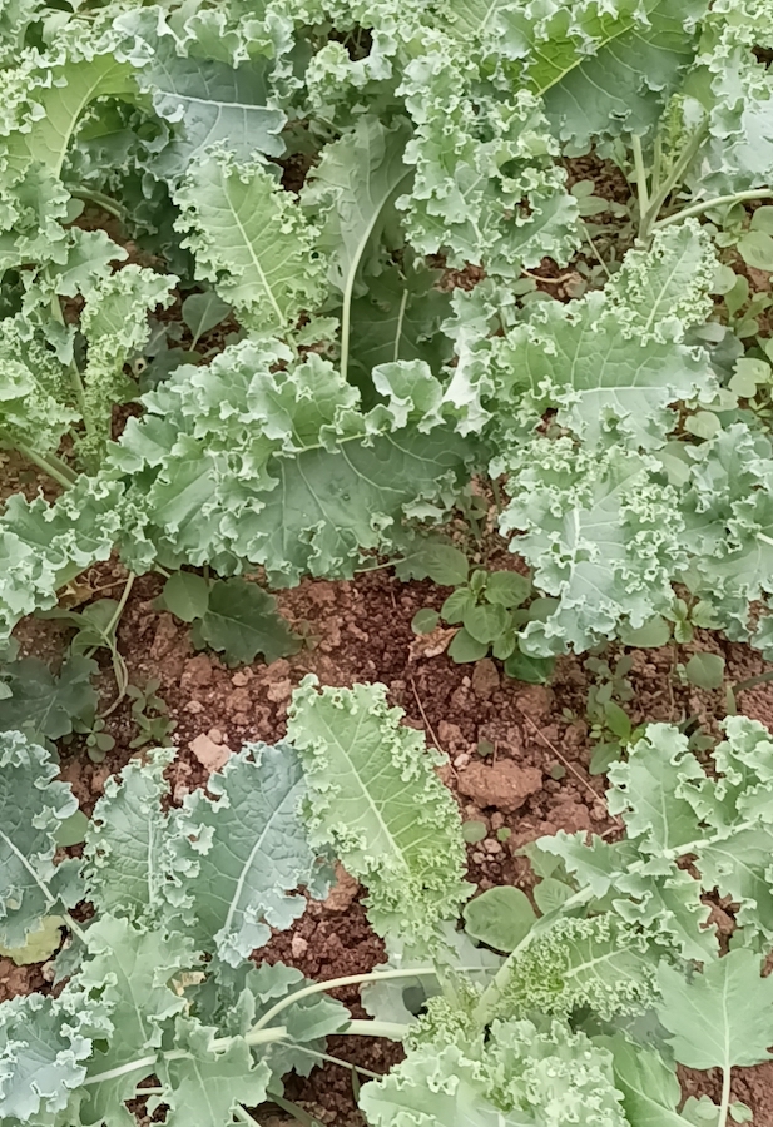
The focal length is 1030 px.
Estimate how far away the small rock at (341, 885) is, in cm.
207.8
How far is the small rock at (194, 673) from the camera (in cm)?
231.6
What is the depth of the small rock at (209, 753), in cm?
222.7
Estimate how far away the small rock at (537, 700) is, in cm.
226.6
